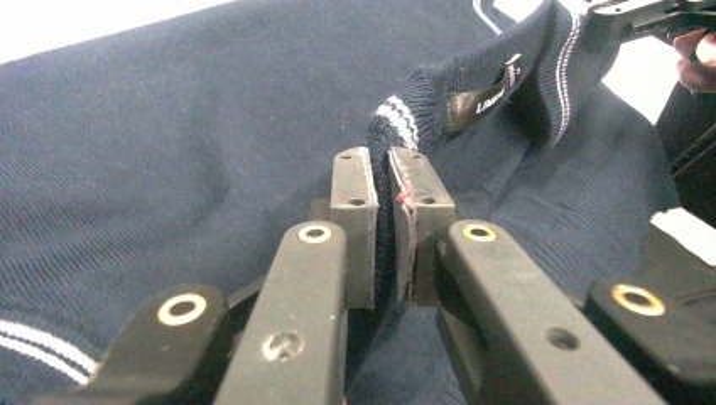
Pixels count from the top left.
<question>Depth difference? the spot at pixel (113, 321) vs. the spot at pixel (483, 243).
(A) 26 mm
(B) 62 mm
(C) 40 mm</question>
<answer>(B)</answer>
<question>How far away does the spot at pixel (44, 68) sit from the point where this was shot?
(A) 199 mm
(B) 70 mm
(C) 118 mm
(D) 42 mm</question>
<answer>(A)</answer>
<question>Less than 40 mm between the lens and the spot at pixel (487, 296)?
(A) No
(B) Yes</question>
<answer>(A)</answer>
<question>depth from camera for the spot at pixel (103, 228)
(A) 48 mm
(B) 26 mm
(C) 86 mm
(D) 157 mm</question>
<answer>(D)</answer>
